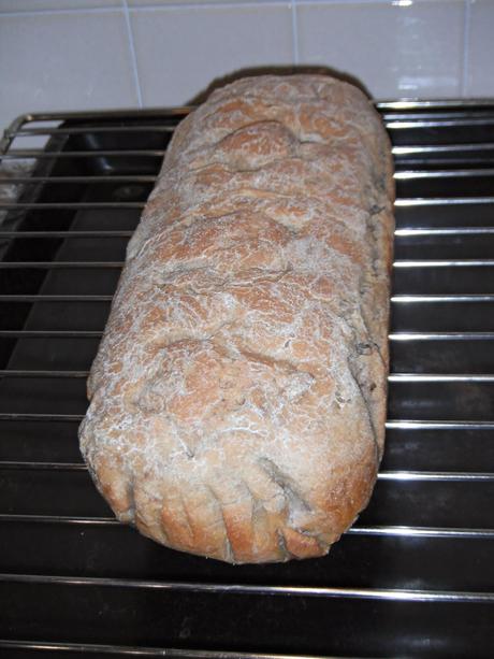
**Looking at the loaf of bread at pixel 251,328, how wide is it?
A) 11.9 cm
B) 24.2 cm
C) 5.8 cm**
A)

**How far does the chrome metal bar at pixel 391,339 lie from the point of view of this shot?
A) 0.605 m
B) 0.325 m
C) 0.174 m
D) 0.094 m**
A)

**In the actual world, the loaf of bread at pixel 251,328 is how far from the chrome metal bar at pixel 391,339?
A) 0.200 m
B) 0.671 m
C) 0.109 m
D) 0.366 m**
C)

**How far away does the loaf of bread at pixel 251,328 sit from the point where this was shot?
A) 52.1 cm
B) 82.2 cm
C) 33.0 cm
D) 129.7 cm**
A)

